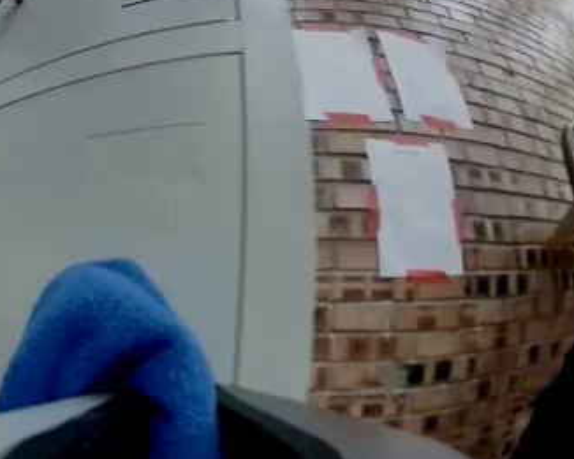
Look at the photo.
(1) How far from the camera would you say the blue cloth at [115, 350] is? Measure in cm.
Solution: Around 6.6 centimeters.
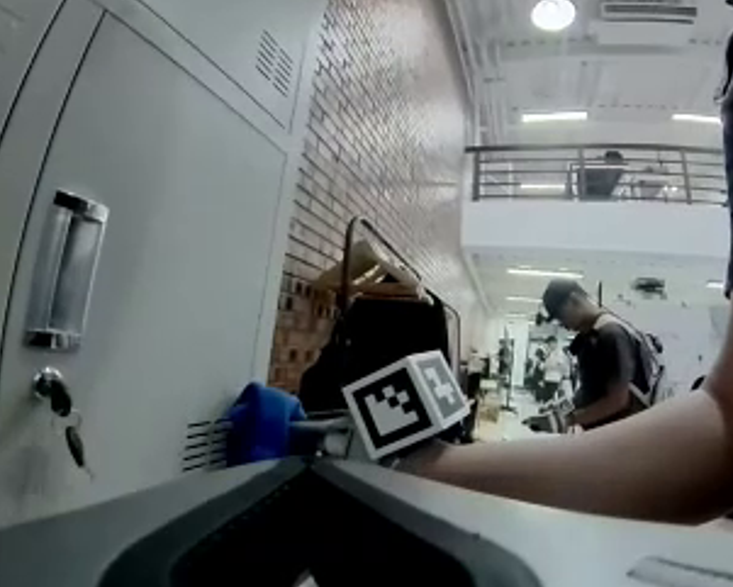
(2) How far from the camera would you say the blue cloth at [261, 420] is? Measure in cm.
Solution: Around 32.5 centimeters.
